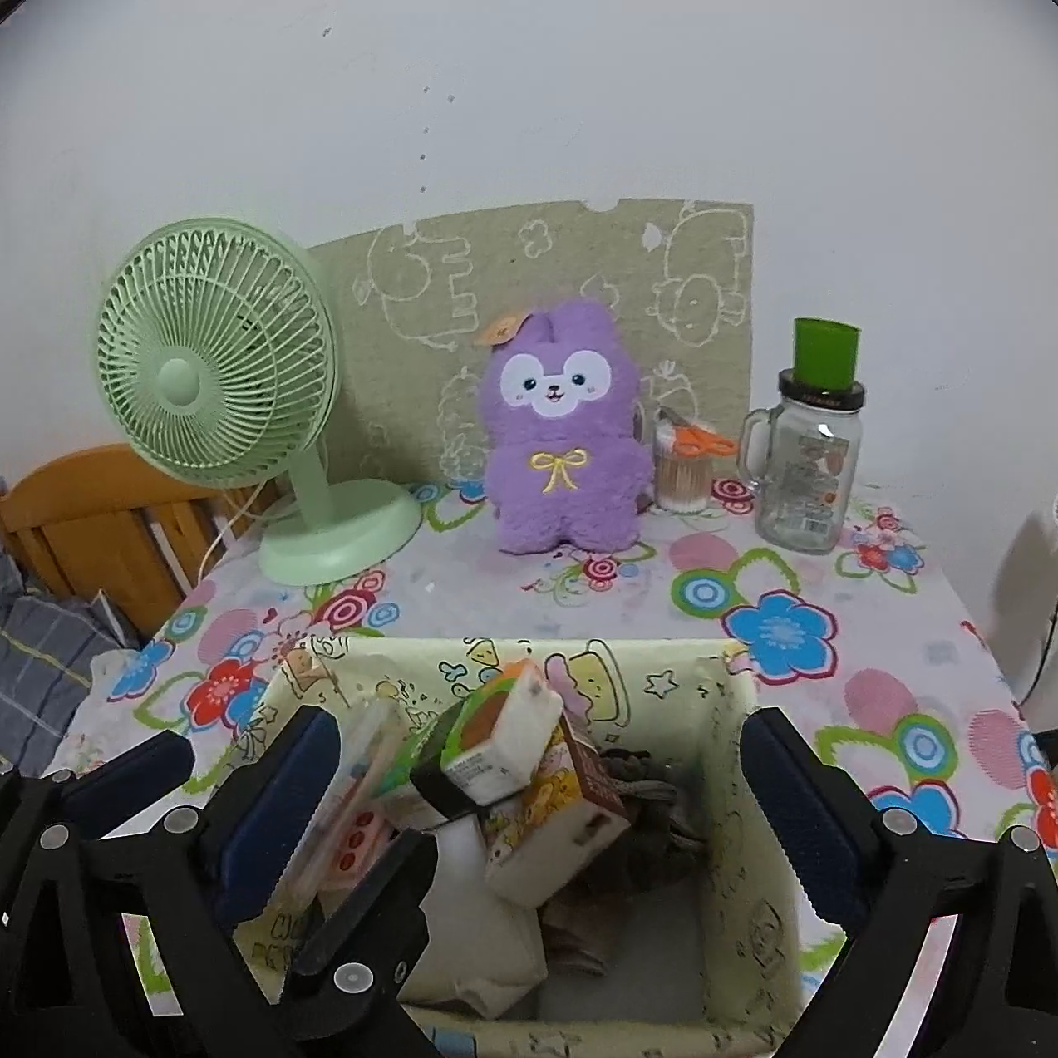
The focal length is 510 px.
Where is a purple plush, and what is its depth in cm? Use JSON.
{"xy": [560, 441], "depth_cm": 38.5}
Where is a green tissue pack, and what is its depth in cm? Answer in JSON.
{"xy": [502, 732], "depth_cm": 16.3}
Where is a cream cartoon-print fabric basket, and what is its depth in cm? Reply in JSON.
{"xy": [743, 832], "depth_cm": 14.6}
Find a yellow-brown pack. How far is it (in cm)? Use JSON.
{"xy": [568, 799], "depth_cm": 14.5}
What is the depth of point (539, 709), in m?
0.183
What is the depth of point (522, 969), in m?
0.140
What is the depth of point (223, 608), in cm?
40.5
